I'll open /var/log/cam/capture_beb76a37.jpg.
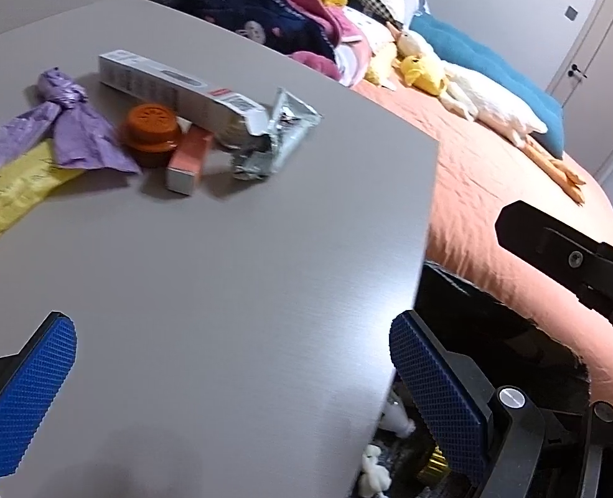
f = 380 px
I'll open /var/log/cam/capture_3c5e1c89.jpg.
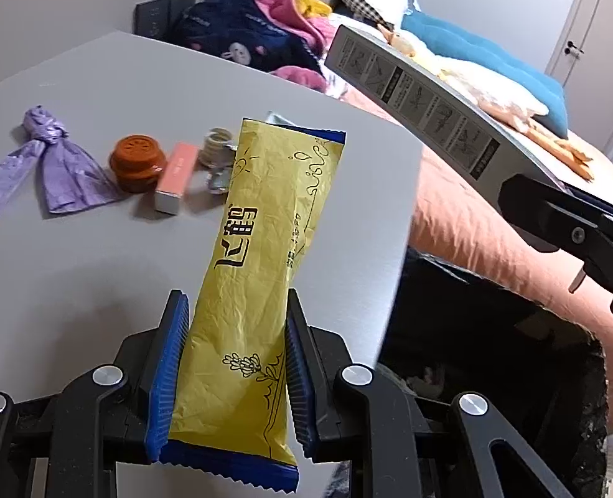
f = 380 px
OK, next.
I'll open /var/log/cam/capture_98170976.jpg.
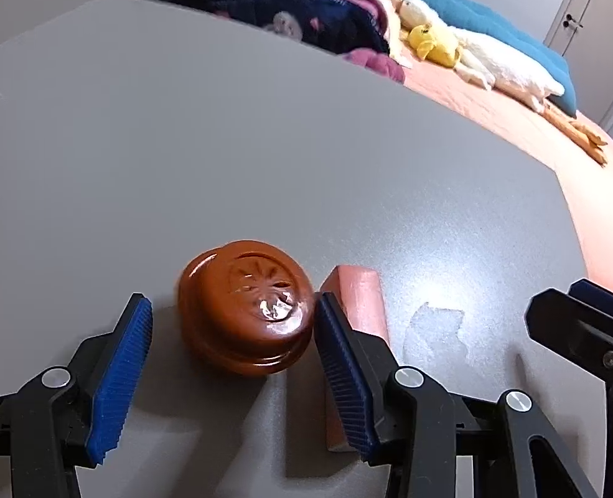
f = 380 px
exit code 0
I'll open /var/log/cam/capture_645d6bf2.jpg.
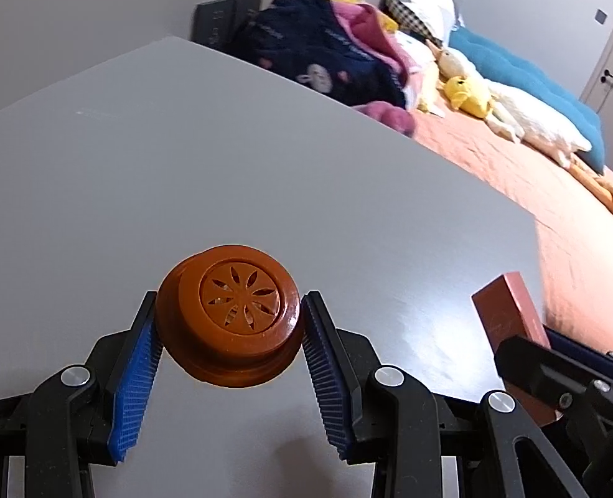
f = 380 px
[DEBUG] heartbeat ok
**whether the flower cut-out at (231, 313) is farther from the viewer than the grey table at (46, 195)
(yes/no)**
No

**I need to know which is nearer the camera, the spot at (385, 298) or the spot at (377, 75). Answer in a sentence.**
Looking at the spot at (385, 298) and the spot at (377, 75), the camera sits closer to the spot at (385, 298).

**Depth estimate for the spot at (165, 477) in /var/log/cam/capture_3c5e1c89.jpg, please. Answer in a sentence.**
The spot at (165, 477) in /var/log/cam/capture_3c5e1c89.jpg sits 15.8 centimeters from the camera.

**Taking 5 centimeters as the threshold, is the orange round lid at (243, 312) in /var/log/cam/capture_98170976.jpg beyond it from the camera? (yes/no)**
Yes

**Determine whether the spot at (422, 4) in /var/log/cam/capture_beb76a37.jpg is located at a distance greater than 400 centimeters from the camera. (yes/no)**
No

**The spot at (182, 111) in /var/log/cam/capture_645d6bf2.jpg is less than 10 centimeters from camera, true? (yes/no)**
No

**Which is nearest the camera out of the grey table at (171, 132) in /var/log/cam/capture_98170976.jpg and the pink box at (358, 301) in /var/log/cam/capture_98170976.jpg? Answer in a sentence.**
Depth-wise, of the grey table at (171, 132) in /var/log/cam/capture_98170976.jpg and the pink box at (358, 301) in /var/log/cam/capture_98170976.jpg, the nearer is the pink box.

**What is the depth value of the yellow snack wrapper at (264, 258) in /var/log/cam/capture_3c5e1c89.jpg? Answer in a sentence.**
By my estimate, the yellow snack wrapper at (264, 258) in /var/log/cam/capture_3c5e1c89.jpg is 11.7 centimeters from the camera.

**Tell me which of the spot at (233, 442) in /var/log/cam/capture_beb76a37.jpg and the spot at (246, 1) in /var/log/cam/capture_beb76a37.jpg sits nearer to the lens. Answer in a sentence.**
Checking the spot at (233, 442) in /var/log/cam/capture_beb76a37.jpg against the spot at (246, 1) in /var/log/cam/capture_beb76a37.jpg, the one with less depth is the spot at (233, 442) in /var/log/cam/capture_beb76a37.jpg.

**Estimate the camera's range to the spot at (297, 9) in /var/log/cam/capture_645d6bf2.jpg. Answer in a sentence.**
The range from the camera to the spot at (297, 9) in /var/log/cam/capture_645d6bf2.jpg is 51.0 centimeters.

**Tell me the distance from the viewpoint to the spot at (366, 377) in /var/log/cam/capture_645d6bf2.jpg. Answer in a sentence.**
The spot at (366, 377) in /var/log/cam/capture_645d6bf2.jpg is at a depth of 8.6 centimeters.

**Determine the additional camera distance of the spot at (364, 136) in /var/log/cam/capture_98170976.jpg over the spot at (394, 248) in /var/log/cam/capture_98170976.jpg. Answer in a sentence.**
The front-to-back separation from the spot at (394, 248) in /var/log/cam/capture_98170976.jpg back to the spot at (364, 136) in /var/log/cam/capture_98170976.jpg is 5.3 centimeters.

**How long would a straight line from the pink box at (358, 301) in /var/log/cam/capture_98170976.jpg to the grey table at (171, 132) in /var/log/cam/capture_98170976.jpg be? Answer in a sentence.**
Measured in 3D, the distance from the pink box at (358, 301) in /var/log/cam/capture_98170976.jpg to the grey table at (171, 132) in /var/log/cam/capture_98170976.jpg is 13.4 centimeters.

